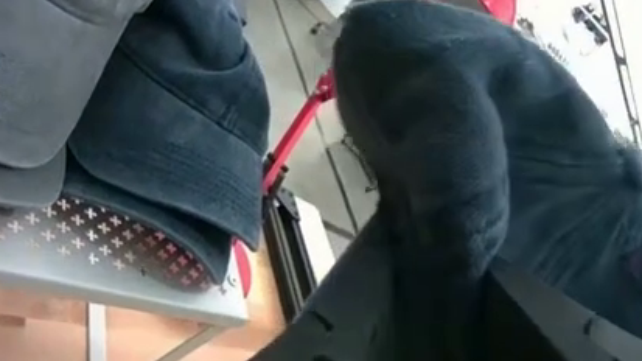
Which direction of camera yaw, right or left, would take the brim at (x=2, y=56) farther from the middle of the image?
right
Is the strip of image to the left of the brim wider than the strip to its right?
no
